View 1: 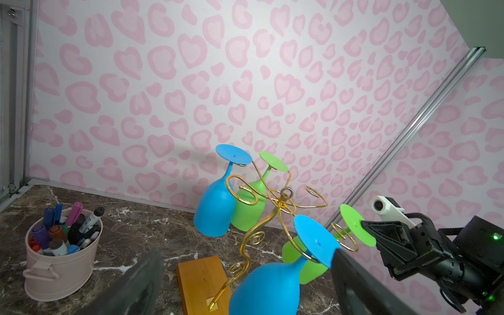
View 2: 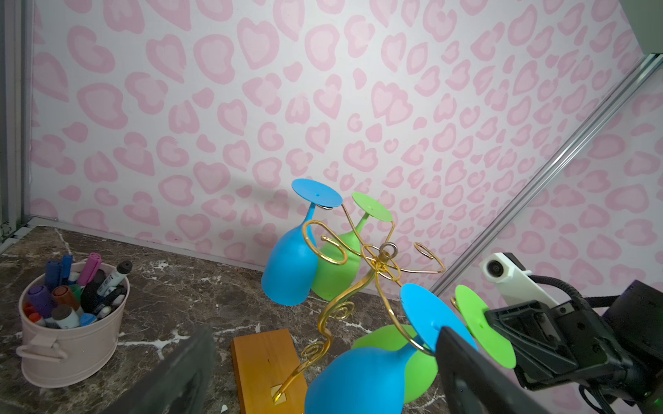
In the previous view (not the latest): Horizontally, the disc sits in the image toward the right.
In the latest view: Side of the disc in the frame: right.
